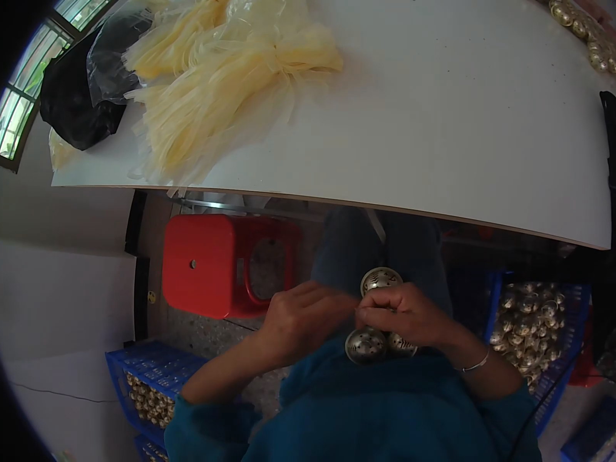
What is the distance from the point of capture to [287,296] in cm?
21.8

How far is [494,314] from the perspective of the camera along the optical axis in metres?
0.42

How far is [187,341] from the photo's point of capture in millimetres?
1084

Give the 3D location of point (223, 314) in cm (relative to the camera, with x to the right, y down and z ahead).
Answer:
(-22.6, 21.5, 56.7)

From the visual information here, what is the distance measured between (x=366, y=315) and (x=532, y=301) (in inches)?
21.88

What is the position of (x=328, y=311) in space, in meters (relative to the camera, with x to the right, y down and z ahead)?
(0.016, 0.070, 0.197)

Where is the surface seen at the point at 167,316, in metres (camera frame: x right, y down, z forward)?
(-0.828, 0.479, 1.128)

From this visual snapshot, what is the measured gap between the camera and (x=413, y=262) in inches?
13.90

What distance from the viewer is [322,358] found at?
32.7cm

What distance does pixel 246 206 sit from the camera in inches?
41.25

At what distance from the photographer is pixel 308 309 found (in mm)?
197

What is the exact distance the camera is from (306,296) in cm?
21.6

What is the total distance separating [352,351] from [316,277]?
0.14 metres

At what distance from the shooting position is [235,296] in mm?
564
